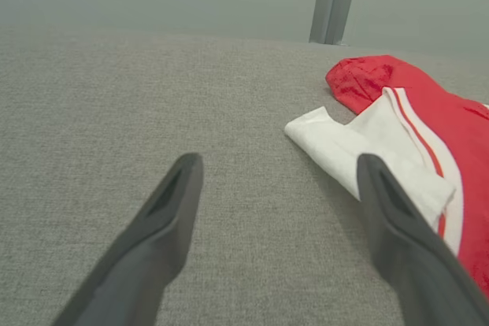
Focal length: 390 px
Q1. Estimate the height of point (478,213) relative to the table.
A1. 1.3 inches.

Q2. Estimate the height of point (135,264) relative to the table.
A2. 4.2 inches.

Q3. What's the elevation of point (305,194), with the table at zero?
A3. 0.0 inches.

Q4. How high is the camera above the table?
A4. 6.8 inches.

